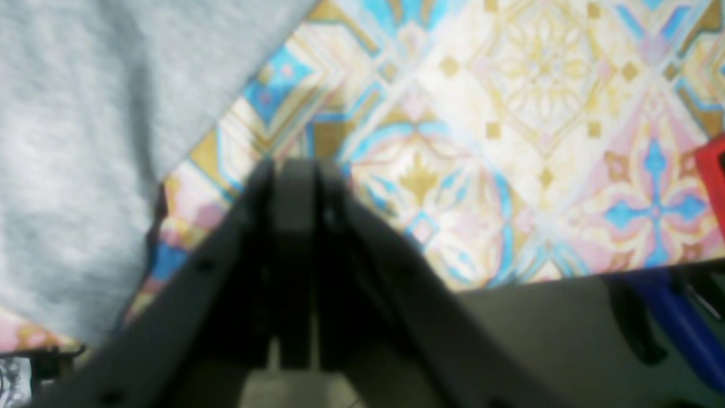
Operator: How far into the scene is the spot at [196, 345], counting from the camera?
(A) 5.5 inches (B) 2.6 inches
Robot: B
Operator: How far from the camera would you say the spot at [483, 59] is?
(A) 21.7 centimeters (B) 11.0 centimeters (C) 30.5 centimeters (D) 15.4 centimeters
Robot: A
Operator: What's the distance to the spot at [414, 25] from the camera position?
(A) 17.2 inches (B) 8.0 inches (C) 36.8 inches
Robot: B
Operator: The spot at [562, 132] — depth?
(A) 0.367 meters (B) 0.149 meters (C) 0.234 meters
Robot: C
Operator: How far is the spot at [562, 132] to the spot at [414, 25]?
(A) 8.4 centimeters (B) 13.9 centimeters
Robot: A
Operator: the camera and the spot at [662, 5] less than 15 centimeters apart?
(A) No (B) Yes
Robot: A
